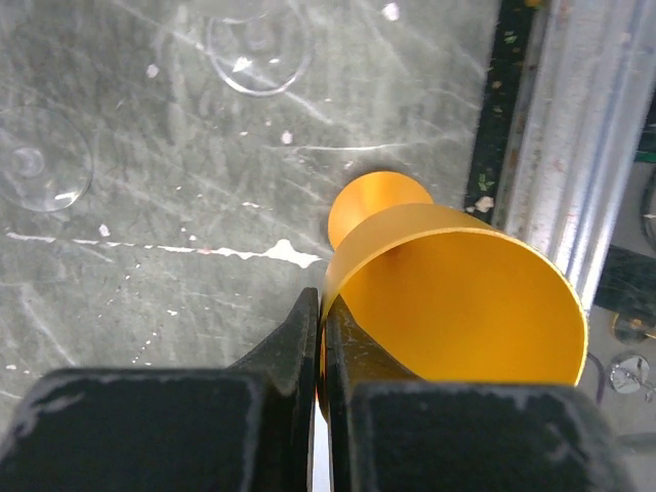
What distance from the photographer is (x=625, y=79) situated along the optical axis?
287 mm

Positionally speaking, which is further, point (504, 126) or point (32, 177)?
point (504, 126)

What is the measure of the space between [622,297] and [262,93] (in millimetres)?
334

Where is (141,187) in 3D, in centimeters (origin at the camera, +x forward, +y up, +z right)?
(27.3, 4.2, -12.6)

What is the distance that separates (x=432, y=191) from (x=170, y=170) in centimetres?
18.5

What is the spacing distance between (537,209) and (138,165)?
11.47 inches

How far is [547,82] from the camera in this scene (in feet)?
0.933

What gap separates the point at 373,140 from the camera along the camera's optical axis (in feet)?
0.924

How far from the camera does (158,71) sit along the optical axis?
25.6 centimetres

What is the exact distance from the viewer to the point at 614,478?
0.030m

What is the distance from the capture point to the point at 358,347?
0.091m

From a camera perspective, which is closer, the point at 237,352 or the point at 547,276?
the point at 547,276

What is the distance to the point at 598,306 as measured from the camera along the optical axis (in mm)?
339

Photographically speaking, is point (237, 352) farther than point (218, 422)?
Yes

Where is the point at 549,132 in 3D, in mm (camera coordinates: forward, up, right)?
(293, 85, 164)

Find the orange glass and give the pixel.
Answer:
(461,297)

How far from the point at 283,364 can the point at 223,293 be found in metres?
0.227

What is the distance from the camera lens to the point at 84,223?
0.275 metres
